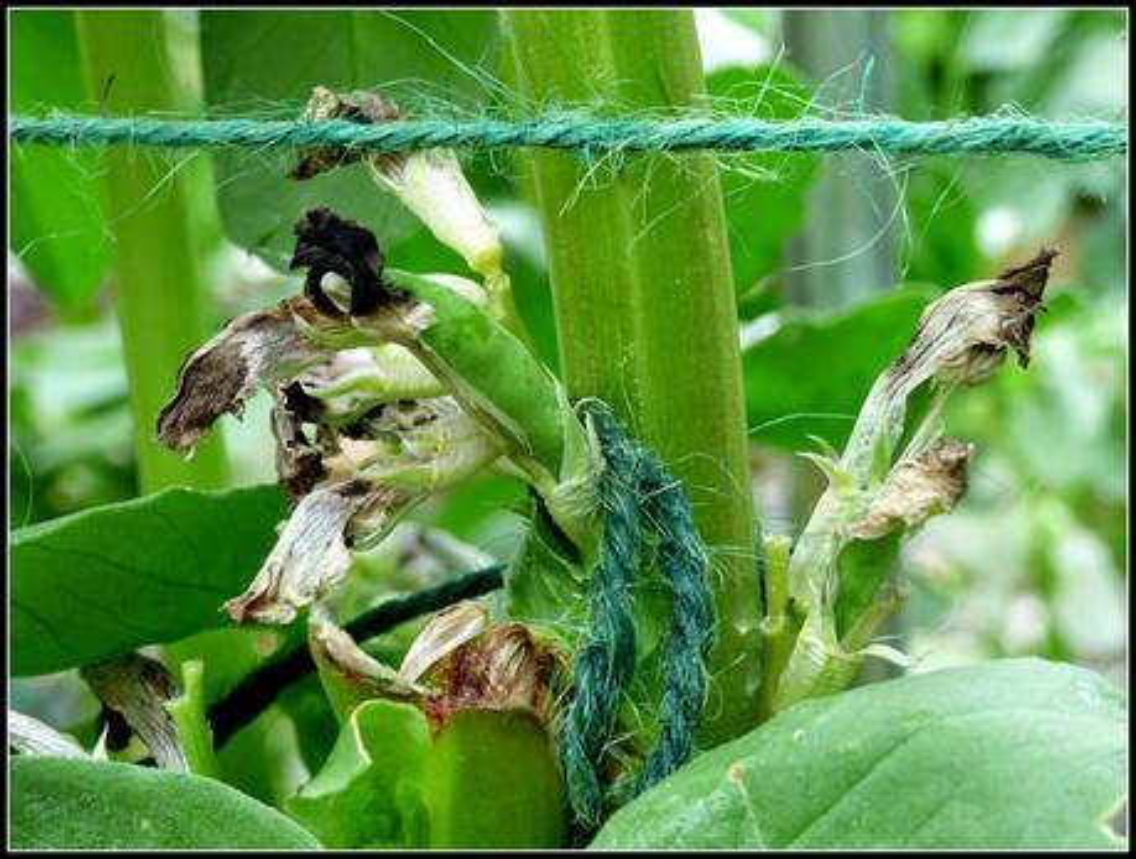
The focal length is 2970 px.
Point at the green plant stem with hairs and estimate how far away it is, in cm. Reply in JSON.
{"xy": [649, 298], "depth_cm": 23.7}
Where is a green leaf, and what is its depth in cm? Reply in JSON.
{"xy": [909, 768], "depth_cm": 20.7}
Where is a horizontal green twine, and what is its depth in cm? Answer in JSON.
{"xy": [602, 134], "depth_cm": 22.7}
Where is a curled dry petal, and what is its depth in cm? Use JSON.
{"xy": [951, 352], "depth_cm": 23.5}
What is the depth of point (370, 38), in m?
0.310
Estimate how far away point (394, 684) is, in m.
0.228
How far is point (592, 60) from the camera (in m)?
0.237
